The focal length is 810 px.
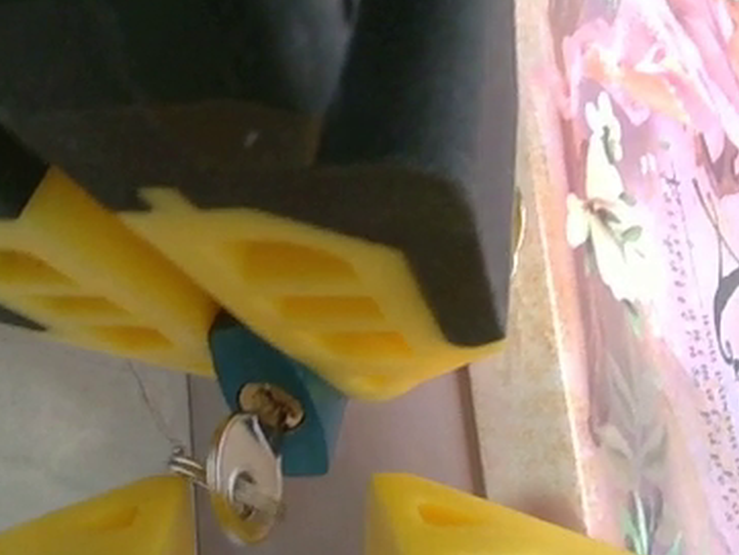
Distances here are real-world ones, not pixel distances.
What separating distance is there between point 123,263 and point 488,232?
34mm

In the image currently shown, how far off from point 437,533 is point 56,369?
92 millimetres

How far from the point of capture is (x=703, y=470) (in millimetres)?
143

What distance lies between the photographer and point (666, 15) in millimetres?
176

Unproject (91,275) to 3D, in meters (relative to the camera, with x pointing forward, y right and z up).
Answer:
(0.070, -0.025, 0.000)

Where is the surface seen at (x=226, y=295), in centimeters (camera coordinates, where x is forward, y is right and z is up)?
(6.9, -1.2, -0.2)

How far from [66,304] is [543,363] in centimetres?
6.6

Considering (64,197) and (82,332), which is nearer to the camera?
(64,197)

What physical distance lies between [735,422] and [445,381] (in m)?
0.065

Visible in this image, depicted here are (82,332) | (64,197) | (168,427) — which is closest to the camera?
(64,197)

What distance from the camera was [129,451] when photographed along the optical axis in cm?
15.4

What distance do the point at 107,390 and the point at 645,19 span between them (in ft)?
0.427

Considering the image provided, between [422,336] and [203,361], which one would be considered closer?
[422,336]

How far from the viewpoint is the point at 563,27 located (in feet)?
0.442

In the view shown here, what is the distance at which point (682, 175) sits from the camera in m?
0.164

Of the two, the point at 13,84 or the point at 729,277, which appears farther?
the point at 729,277

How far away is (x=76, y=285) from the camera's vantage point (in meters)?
0.073

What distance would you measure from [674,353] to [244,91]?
0.121m

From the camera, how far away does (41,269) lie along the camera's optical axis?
72mm

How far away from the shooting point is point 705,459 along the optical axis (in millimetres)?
145

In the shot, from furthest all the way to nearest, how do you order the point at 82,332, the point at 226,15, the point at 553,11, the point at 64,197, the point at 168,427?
1. the point at 168,427
2. the point at 553,11
3. the point at 82,332
4. the point at 64,197
5. the point at 226,15

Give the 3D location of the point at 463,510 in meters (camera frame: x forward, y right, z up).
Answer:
(0.084, 0.009, -0.023)

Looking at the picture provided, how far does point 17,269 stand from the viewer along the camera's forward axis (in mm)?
72
